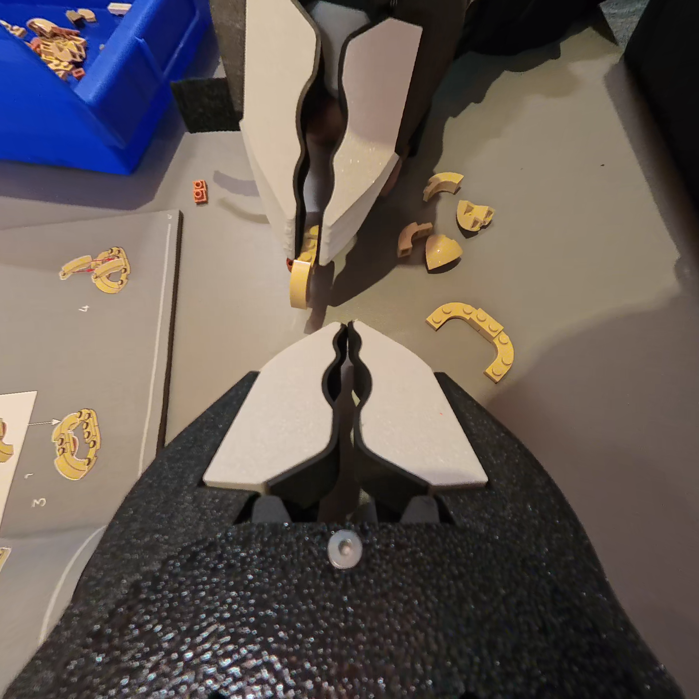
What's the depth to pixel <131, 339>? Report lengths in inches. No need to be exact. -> 6 in.
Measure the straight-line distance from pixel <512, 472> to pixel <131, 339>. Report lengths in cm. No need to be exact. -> Somewhere around 19 cm.
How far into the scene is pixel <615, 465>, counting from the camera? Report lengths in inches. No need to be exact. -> About 5 in.
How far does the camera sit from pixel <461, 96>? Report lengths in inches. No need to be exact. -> Its depth is about 9 in.
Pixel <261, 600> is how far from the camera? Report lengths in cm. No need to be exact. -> Depth: 4 cm.
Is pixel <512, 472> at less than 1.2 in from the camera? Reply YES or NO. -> NO
